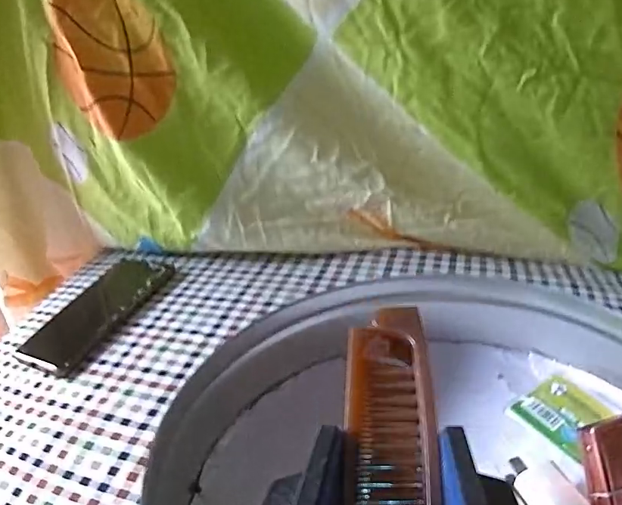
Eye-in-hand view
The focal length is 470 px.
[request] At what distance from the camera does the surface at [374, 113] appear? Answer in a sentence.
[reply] From where the picture was taken, the surface at [374, 113] is about 37.3 centimetres away.
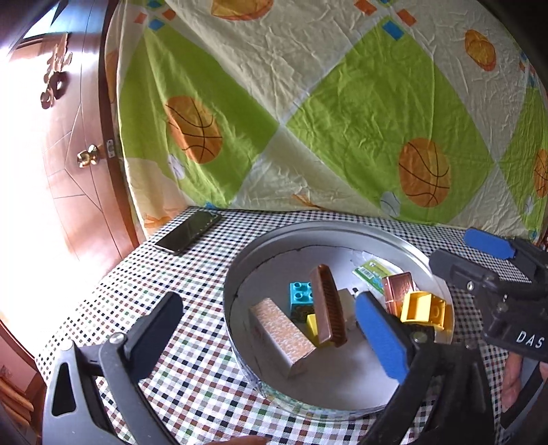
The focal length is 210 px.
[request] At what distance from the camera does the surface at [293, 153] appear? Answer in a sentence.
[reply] From where the picture was taken, the surface at [293, 153] is about 41.2 centimetres away.
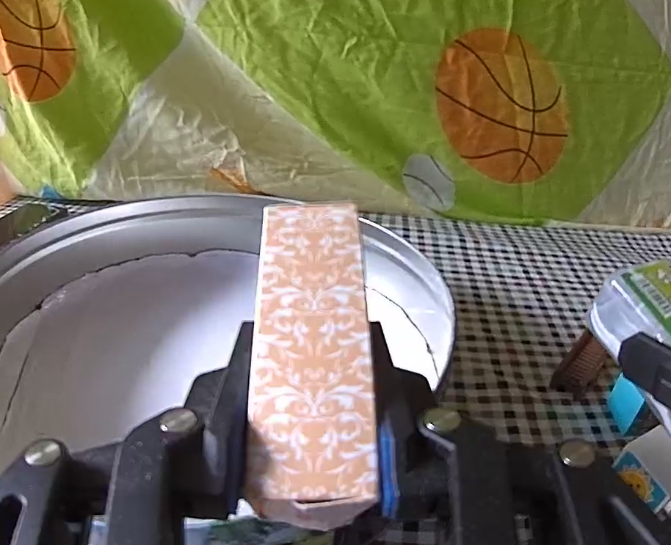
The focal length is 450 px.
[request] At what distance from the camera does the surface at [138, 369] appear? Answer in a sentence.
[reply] From where the picture was taken, the surface at [138, 369] is about 23.8 centimetres away.
